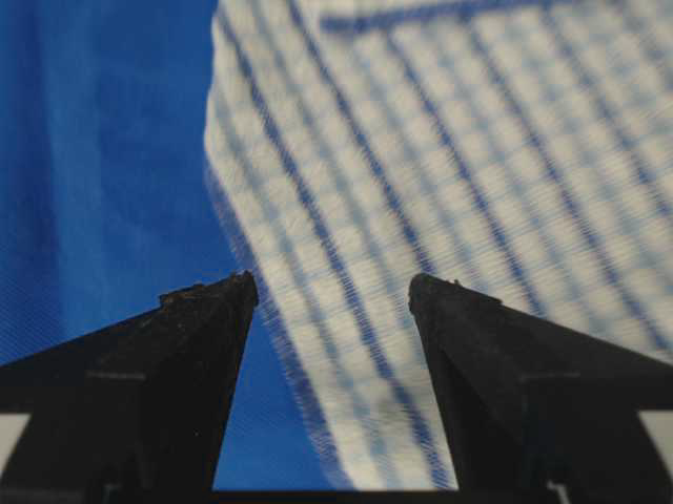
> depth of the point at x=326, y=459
21.9 centimetres
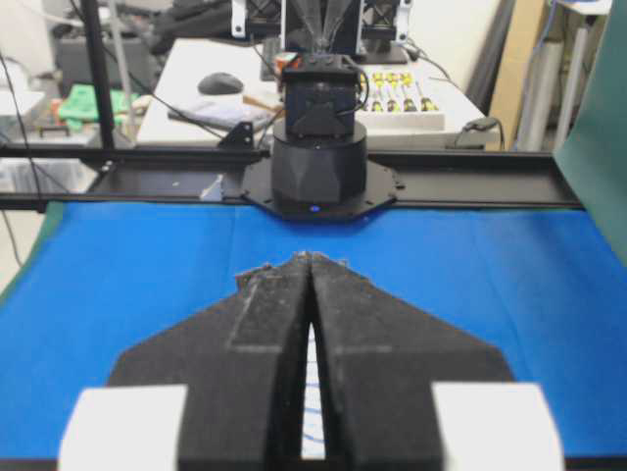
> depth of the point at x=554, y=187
87.7 centimetres
